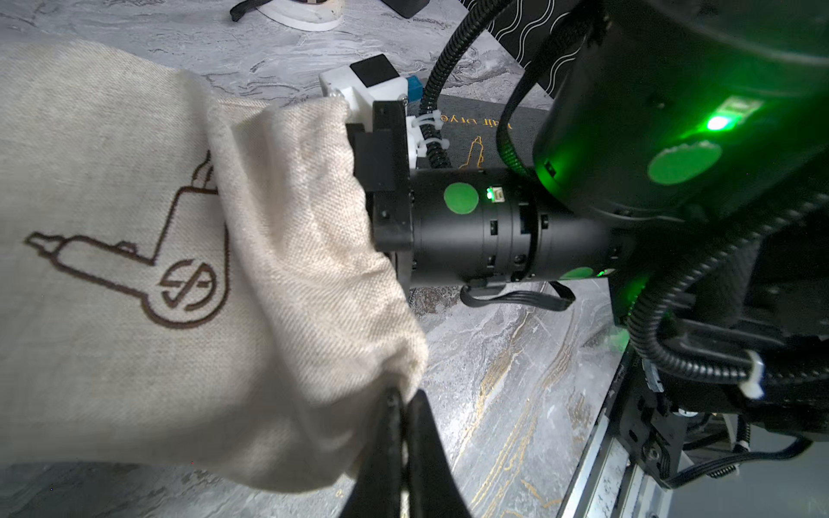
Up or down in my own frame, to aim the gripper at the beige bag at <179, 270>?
To aim directly at the beige bag at <179, 270>, the end effector must shift, in its own frame, up.

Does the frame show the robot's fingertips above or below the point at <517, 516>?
The robot's fingertips appear above the point at <517, 516> in the frame.

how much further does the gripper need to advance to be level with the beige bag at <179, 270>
Along the tool axis, the beige bag at <179, 270> sits beyond the tool tip by 31 mm.

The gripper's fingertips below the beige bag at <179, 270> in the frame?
Yes.

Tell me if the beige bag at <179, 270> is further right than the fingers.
no

